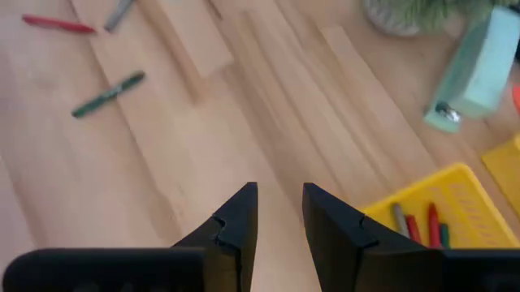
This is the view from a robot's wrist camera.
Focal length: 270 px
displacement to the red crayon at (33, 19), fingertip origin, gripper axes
Left 27 cm / up 9 cm / forward 24 cm.
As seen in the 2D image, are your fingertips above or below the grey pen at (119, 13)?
Below.
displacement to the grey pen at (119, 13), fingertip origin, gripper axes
Left 17 cm / up 9 cm / forward 24 cm.
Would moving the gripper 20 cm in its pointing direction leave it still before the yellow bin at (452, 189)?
No.
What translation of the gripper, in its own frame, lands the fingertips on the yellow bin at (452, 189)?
Right 15 cm / down 5 cm / forward 10 cm.
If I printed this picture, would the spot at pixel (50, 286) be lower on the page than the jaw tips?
Yes.
